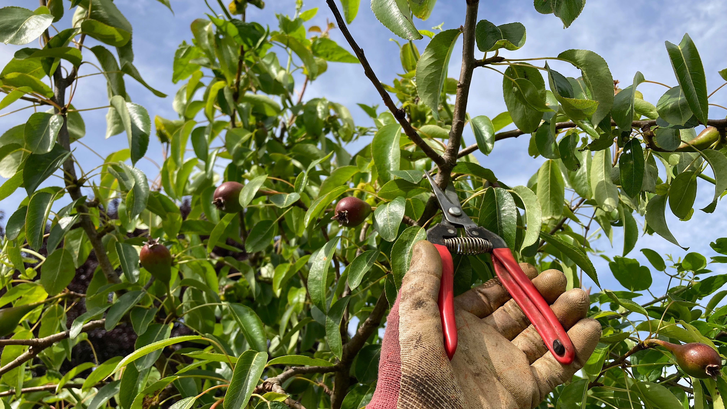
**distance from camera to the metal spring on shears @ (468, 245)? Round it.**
0.52 meters.

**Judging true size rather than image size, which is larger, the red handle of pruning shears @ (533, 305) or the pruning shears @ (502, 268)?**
The pruning shears.

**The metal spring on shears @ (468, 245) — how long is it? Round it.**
0.04 meters.

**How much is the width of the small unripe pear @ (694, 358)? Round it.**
0.03 meters.

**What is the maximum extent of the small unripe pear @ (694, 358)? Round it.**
0.06 meters.

